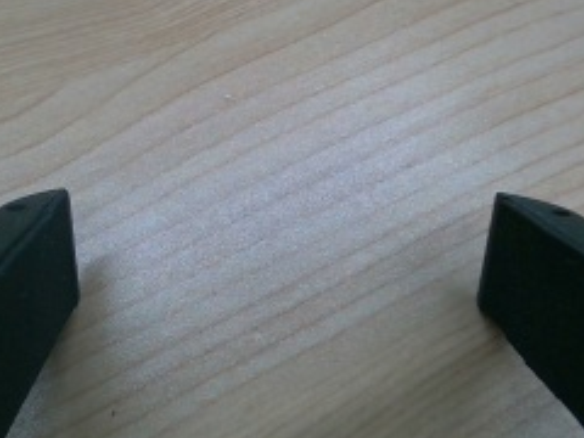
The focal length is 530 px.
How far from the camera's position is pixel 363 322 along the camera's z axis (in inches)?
4.15

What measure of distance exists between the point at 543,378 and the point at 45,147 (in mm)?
105

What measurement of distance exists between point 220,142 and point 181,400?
0.183 ft

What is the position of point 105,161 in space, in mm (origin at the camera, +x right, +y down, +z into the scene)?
(-42, -13, 113)

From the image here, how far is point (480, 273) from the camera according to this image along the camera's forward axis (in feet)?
0.369

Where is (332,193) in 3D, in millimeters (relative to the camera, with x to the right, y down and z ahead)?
(8, -6, 117)

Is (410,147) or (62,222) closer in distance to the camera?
(62,222)

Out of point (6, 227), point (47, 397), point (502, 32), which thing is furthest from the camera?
point (502, 32)

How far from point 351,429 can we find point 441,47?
0.095 meters

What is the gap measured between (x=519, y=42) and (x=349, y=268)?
0.080 meters

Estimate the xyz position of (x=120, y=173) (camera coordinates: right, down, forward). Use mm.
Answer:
(-38, -10, 113)

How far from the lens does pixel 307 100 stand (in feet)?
0.416

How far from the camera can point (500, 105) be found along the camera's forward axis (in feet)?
0.433

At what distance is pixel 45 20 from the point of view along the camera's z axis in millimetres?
129

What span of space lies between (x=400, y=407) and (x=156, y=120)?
79 mm

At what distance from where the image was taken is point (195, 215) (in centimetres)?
11.1

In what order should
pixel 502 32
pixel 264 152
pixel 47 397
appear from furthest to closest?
pixel 502 32
pixel 264 152
pixel 47 397

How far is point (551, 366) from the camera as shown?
0.082 metres

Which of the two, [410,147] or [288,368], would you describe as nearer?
[288,368]

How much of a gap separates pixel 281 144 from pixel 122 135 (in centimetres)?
3.6

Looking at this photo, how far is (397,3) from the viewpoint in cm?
14.4

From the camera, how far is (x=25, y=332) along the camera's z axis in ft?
0.227

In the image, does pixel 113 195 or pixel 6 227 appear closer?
pixel 6 227
